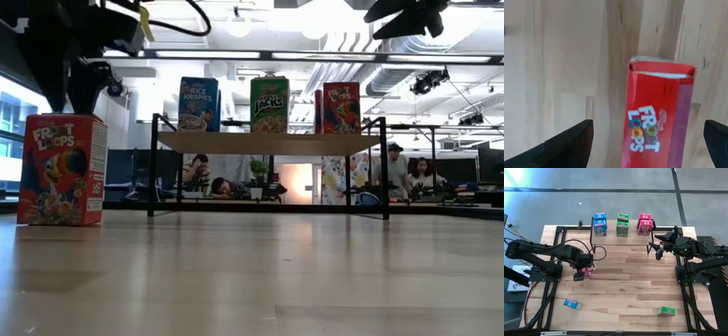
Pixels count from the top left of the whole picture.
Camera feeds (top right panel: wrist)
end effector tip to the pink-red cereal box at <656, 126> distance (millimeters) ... 6
